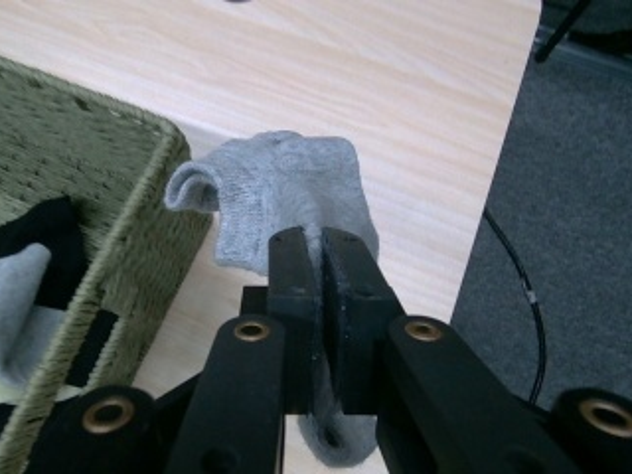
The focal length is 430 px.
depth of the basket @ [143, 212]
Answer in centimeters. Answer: Approximately 19.2 centimeters.
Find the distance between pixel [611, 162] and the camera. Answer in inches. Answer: Approximately 43.0 inches.
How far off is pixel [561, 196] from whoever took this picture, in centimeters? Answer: Somewhere near 105.6 centimeters.
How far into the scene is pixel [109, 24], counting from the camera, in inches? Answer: About 13.6 inches from the camera.
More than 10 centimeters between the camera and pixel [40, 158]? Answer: Yes.
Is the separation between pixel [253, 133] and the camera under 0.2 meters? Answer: No.
